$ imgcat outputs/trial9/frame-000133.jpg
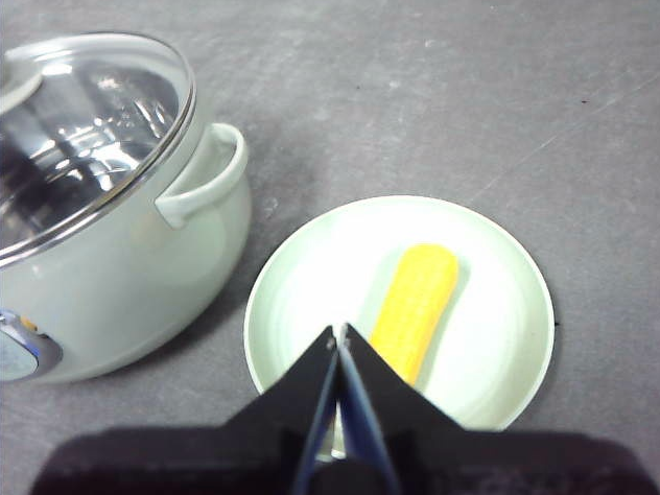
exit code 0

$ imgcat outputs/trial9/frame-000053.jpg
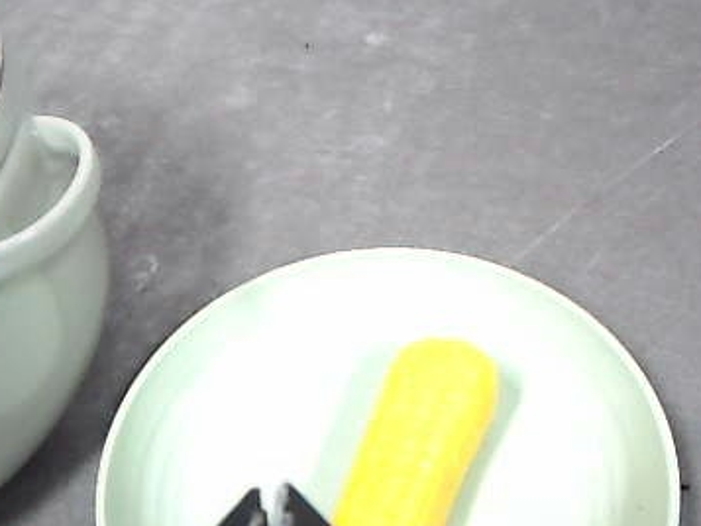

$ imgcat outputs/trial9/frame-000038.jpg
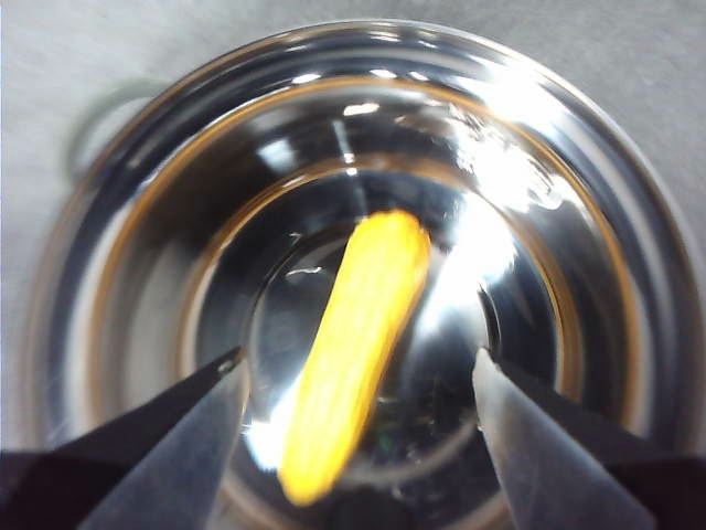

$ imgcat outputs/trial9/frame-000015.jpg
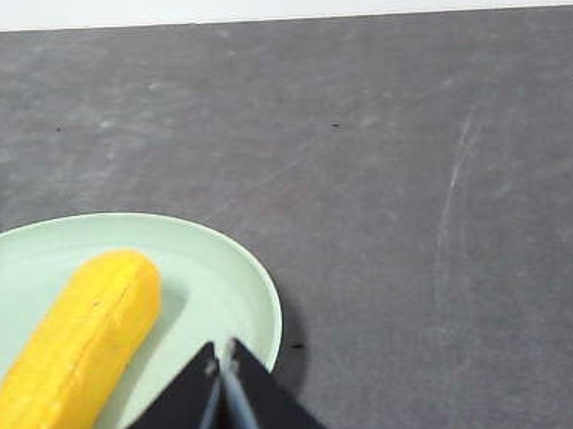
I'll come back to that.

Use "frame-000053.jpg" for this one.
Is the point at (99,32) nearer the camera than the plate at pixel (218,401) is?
No

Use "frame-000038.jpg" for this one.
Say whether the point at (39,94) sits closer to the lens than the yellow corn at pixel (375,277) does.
No

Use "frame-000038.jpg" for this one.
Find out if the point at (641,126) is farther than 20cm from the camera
Yes

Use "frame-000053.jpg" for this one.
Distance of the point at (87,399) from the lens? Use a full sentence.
The z-distance from the camera to the point at (87,399) is 37.0cm.

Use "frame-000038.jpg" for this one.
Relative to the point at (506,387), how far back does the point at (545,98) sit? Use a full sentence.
Compared with the point at (506,387), the point at (545,98) is farther from the lens by 8.7cm.

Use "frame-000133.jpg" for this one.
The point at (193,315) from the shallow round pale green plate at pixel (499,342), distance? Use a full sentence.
Between the point at (193,315) and the shallow round pale green plate at pixel (499,342), the distance is 20.8cm.

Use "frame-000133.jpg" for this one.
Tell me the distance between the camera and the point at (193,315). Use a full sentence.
The distance from the camera to the point at (193,315) is 33.2cm.

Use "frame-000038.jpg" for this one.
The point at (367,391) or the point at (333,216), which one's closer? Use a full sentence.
Looking at the point at (333,216) and the point at (367,391), the camera sits closer to the point at (367,391).

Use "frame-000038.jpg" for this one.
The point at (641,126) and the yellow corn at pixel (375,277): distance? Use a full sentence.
The point at (641,126) and the yellow corn at pixel (375,277) sit about 22.2cm from each other.

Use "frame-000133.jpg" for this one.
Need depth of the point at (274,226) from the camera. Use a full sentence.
In camera coordinates, the point at (274,226) has a depth of 41.1cm.

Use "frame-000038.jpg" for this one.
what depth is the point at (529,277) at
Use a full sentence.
From the look of it, the point at (529,277) is 25.4cm from the camera.

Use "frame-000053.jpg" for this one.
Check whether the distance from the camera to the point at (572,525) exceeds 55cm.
No

